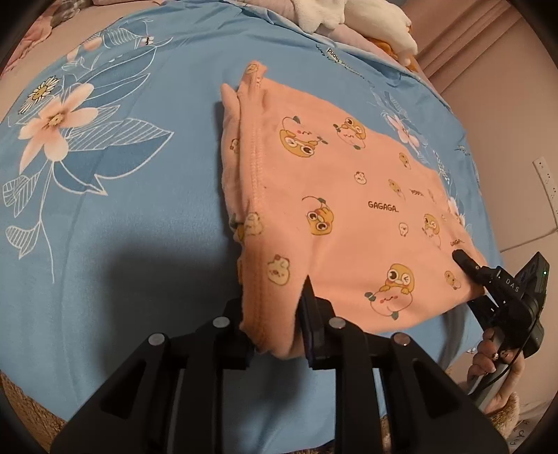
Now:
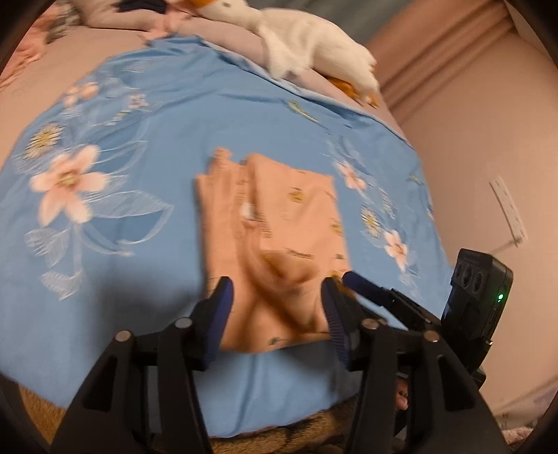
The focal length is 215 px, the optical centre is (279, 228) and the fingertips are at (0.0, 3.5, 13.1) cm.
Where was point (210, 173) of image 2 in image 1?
[240, 90]
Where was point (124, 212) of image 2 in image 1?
[107, 143]
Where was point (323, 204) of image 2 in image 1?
[382, 152]
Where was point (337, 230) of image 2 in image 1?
[400, 184]
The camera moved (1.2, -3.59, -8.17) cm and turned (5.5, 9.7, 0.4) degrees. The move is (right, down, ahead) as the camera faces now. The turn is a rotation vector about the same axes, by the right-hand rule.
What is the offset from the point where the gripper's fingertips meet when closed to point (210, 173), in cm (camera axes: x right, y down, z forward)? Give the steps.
In image 1: (240, 90)
Lens distortion: too large to triangulate
Estimated depth ~ 23.0 cm
Right of the camera ~ -7.8 cm
Down from the camera ~ -6.3 cm
Offset = (right, down, depth) - fingertips = (-7.8, -6.3, 23.0) - (0.0, 3.5, 13.1) = (-7.8, -9.8, 9.9) cm
Between the fingers? no
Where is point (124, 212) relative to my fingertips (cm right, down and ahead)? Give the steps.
In image 1: (107, 143)
Lens distortion: too large to triangulate
Estimated depth ~ 17.5 cm
Right of the camera ~ -15.7 cm
Down from the camera ~ -1.7 cm
Offset = (right, down, depth) - fingertips = (-15.7, -1.7, 17.5) - (0.0, 3.5, 13.1) = (-15.7, -5.2, 4.4) cm
Between the fingers? no
